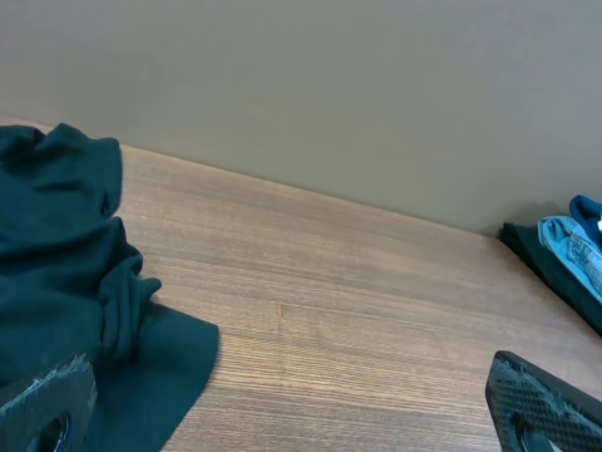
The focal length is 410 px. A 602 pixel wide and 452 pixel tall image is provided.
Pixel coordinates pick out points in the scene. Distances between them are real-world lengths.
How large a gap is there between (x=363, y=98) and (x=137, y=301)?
1.406ft

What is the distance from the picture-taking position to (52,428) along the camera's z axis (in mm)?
80

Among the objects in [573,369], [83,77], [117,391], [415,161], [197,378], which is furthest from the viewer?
[415,161]

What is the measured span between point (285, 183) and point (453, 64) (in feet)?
0.95

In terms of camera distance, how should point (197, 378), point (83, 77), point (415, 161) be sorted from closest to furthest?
point (197, 378), point (83, 77), point (415, 161)

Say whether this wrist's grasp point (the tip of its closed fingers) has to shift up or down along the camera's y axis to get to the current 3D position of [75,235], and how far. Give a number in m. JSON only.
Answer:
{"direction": "up", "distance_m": 0.027}

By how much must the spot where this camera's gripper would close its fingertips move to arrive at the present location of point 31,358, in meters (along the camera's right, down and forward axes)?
(-0.141, 0.037, 0.117)

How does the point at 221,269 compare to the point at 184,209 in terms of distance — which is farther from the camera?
the point at 184,209

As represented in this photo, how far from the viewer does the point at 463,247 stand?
0.65 m

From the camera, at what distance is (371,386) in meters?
0.34

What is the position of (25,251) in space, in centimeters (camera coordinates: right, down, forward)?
(-17.6, 1.6, 25.5)

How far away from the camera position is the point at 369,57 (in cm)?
54.0

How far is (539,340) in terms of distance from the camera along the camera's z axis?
1.583ft

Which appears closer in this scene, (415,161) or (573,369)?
(573,369)

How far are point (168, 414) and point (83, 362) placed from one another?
19.1 centimetres

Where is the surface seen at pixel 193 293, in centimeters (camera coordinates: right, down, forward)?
(-9.6, 6.0, 36.4)

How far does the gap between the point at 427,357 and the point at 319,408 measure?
0.464 ft

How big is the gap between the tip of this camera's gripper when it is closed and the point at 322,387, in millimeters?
244

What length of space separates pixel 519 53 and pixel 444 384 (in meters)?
0.45

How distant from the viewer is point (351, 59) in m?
0.54

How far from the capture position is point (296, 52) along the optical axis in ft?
1.74

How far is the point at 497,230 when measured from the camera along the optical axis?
72.4 centimetres

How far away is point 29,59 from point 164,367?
46.2 centimetres

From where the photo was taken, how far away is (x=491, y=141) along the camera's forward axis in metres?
0.62

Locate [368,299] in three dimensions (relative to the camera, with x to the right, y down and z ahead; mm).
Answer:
(73, 80, 444)

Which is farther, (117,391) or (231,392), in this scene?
(231,392)

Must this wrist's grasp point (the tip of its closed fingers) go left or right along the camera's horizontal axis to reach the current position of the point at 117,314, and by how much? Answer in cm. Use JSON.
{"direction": "left", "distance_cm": 11.4}
